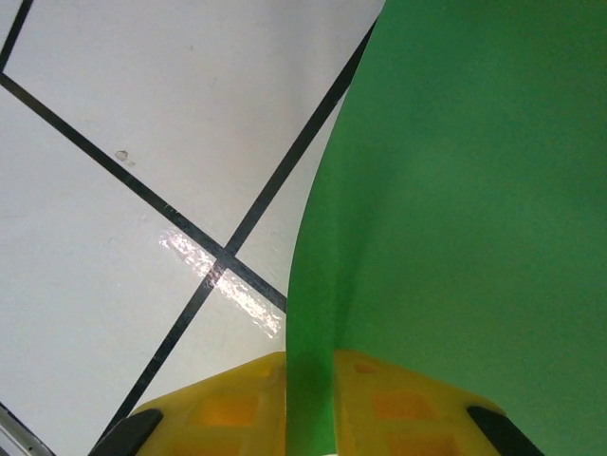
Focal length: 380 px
Can you tell how far the white tiled tabletop at (114, 85) is from the camera?
A) 5.2 centimeters B) 11.3 centimeters C) 2.4 centimeters D) 1.1 centimeters
=> B
I'd like the distance from the camera to the spot at pixel (391, 309).
A) 5.5 centimeters B) 9.7 centimeters
=> B
The spot at pixel (474, 409) — depth?
A) 6.2 centimeters B) 4.0 centimeters
=> A
The spot at pixel (17, 281) or the spot at pixel (362, 119), farther from camera?
A) the spot at pixel (17, 281) B) the spot at pixel (362, 119)
=> A
Depth estimate for the spot at pixel (213, 355), please.
A) 19.4 centimeters B) 6.7 centimeters C) 11.4 centimeters D) 33.1 centimeters
=> C
how far between the spot at pixel (17, 281) and the white tiled tabletop at (114, 85)
A) 14.0 centimeters B) 4.2 centimeters C) 2.3 centimeters D) 7.7 centimeters
=> D
